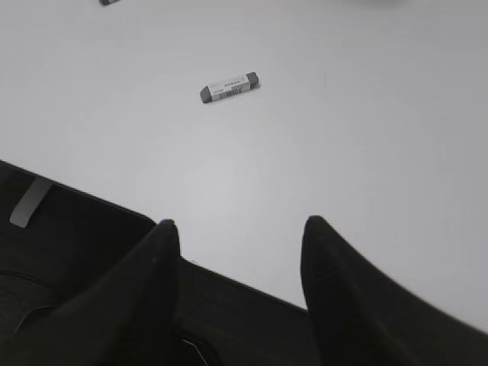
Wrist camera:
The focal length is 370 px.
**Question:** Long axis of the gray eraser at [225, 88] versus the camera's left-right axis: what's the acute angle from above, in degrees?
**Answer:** 20

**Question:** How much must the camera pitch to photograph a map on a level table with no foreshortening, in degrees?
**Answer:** 24

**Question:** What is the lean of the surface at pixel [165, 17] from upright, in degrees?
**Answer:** 90

